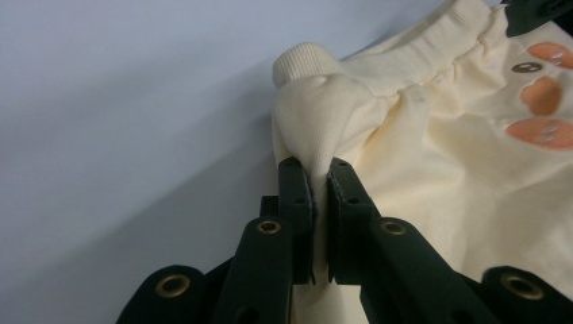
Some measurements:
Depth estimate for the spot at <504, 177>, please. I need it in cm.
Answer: 18.8cm
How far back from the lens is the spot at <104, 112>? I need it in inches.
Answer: 4.9in
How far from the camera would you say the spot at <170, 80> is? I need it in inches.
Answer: 5.7in
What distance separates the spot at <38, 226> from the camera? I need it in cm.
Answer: 10.2cm
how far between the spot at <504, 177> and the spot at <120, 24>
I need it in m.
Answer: 0.241m
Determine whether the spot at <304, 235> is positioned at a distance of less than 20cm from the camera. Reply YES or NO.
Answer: YES
